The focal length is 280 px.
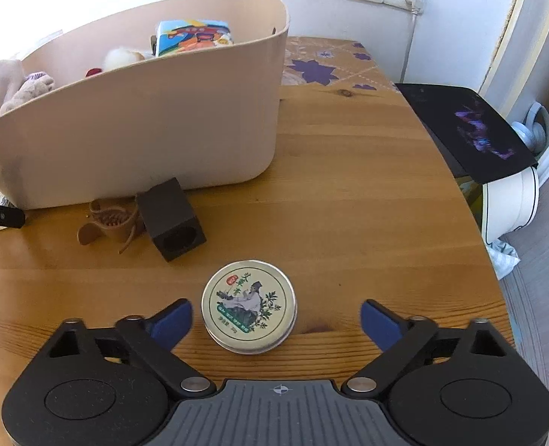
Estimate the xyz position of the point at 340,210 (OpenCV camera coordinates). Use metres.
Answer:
(0.049, -0.009, 0.203)

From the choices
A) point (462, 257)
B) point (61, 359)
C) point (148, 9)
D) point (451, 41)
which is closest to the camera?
point (61, 359)

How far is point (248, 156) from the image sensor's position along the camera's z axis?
0.609 ft

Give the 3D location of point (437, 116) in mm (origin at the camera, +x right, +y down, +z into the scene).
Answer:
(266, -180, 386)

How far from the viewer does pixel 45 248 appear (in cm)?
18.0

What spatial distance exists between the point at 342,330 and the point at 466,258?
0.389 feet

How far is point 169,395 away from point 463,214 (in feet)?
0.81

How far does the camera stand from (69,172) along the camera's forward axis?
160mm

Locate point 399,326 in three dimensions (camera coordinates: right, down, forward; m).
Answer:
(0.044, 0.036, 0.087)

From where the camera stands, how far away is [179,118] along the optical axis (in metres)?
0.14

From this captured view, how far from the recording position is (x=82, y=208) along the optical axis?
0.20 m

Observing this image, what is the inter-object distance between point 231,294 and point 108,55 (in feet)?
0.54

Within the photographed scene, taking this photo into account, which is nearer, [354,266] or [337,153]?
[354,266]

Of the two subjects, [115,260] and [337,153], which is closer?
[115,260]

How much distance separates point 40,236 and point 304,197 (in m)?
0.23

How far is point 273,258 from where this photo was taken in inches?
7.13

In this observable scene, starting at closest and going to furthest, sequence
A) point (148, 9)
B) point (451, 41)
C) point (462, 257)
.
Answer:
point (462, 257)
point (148, 9)
point (451, 41)

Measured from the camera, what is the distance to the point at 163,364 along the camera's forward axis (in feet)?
0.21

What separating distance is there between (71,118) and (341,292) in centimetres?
19.3

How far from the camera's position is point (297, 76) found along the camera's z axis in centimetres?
31.9

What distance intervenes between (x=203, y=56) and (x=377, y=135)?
0.648 feet

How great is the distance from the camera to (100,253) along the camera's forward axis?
0.18 m
